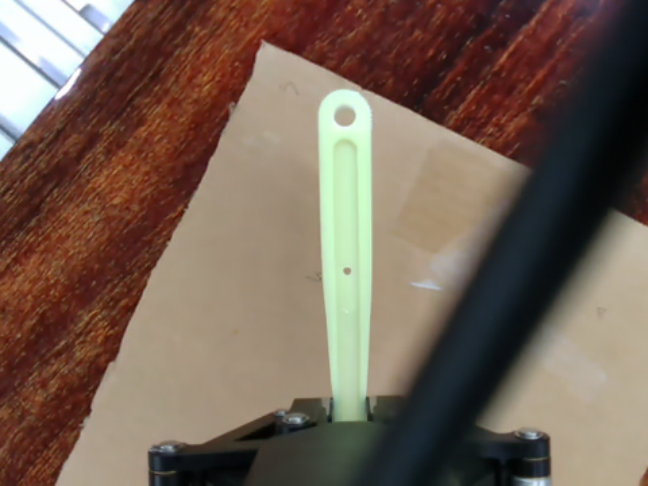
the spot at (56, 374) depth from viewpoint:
0.349 meters.
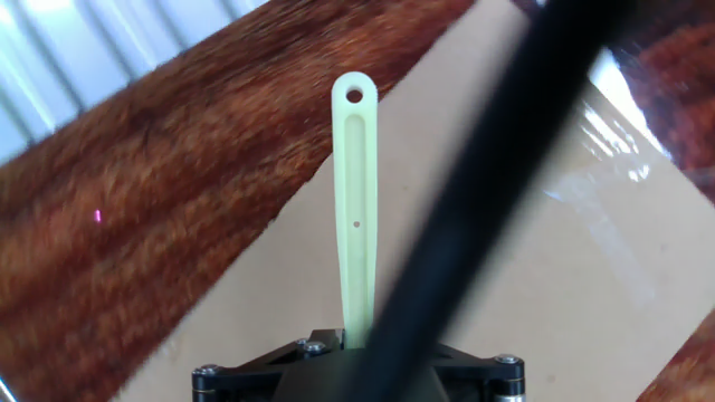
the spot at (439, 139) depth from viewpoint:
0.361 meters.
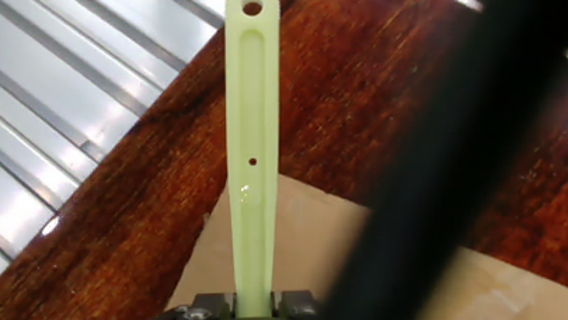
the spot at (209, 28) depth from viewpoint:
0.422 meters.
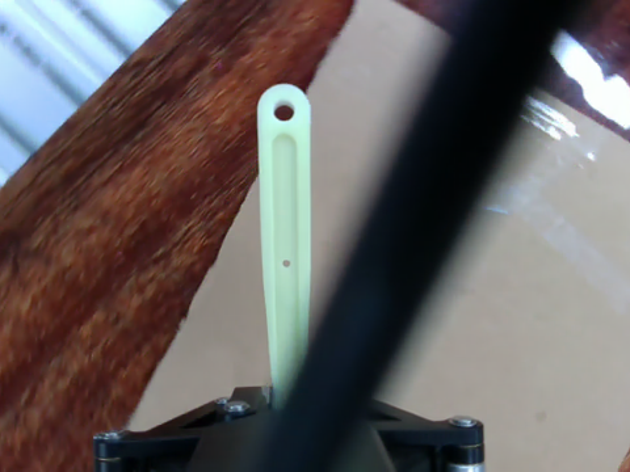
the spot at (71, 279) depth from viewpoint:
0.338 meters.
